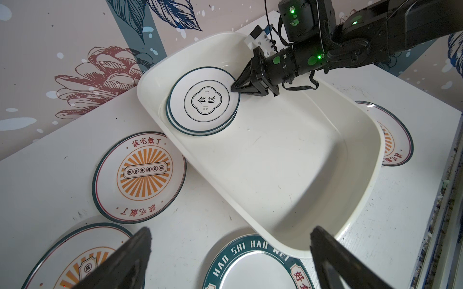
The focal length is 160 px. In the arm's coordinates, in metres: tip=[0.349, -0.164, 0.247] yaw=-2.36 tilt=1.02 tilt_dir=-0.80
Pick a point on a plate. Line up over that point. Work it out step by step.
Plate: pixel (139, 178)
Going straight down, the gripper lands at: (225, 244)
Error right in the picture ~ -0.181 m
Error up in the picture ~ 0.112 m
Picture right, in the arm's axes = (cos(yaw), sin(yaw)) = (cos(-2.36), sin(-2.36)) = (-0.710, -0.704)
Picture up, in the arm's axes = (-sin(yaw), cos(yaw)) = (0.704, -0.710)
Move = error right * picture right + error up * picture up = -0.181 * (-0.710, -0.704) + 0.112 * (0.704, -0.710) = (0.207, 0.048) m
New position = tip + move = (0.349, -0.164) + (0.207, 0.048) = (0.556, -0.116) m
Distance to move = sqrt(0.207**2 + 0.048**2) = 0.212 m
Lined up before the move (within 0.02 m)? 0.212 >= 0.02, so no
